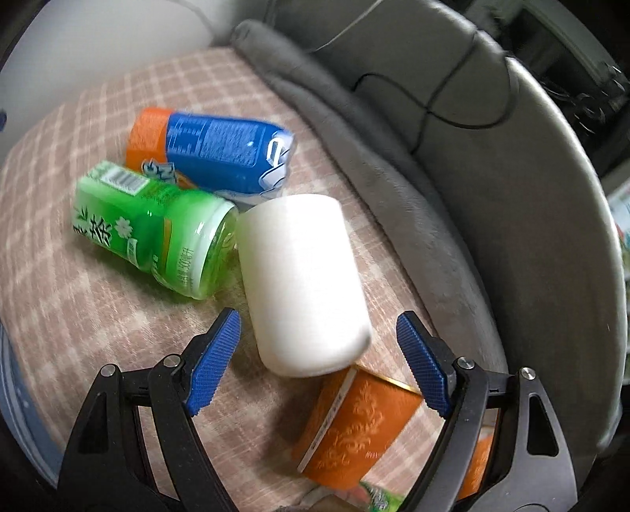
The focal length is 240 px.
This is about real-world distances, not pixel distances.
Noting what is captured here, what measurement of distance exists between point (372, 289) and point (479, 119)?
17.2 cm

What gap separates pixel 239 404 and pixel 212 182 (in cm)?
15.3

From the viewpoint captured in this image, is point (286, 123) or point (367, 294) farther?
point (286, 123)

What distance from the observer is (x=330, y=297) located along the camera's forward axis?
0.12 meters

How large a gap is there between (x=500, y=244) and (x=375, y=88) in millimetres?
193

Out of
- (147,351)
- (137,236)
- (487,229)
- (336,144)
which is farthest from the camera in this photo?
(336,144)

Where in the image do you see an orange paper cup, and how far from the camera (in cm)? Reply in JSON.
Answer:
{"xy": [354, 429], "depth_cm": 10.5}

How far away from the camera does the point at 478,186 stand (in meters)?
0.17

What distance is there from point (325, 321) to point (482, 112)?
19.0 cm

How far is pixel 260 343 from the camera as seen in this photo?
125mm

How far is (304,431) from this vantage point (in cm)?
12.5

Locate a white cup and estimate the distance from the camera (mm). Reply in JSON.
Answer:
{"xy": [299, 284], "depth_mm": 118}

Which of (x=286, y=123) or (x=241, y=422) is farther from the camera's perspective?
(x=286, y=123)

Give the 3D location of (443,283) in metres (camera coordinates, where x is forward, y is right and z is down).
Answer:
(0.191, 0.111, 0.030)

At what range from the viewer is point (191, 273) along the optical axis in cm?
10.9

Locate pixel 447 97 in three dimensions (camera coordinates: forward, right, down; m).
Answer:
(0.151, 0.108, -0.127)

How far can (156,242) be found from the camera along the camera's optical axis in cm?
10.5

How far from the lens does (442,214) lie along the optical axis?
7.89 inches

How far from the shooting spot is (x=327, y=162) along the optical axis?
9.29 inches
